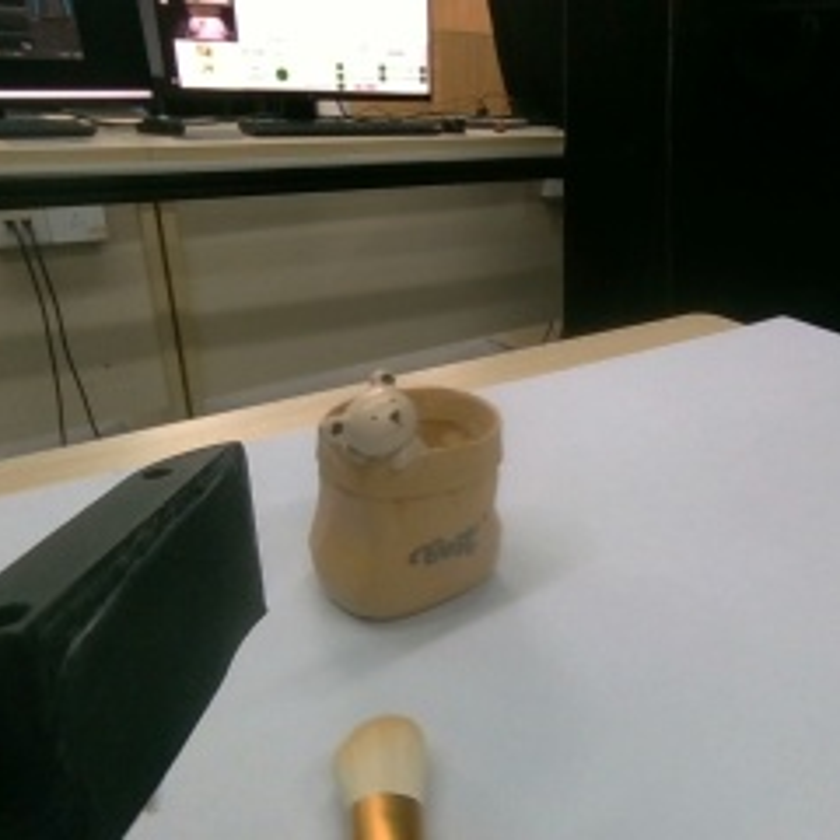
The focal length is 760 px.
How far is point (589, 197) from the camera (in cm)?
148.8
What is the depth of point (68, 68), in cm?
151.2
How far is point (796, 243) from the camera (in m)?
1.344
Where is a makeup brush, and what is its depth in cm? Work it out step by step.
Position in the image: (383, 750)
Endpoints: (337, 777), (425, 777)
Apparent size = 425 - 337 = 88 px
Physical size ~ 2.7 cm
Depth = focal length * physical size / apparent size = 760 * 2.7 / 88 = 23.3 cm
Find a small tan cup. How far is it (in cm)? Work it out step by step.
Position in the image: (404, 533)
Endpoints: (320, 504), (491, 504)
Apparent size = 491 - 320 = 171 px
Physical size ~ 7.1 cm
Depth = focal length * physical size / apparent size = 760 * 7.1 / 171 = 31.6 cm
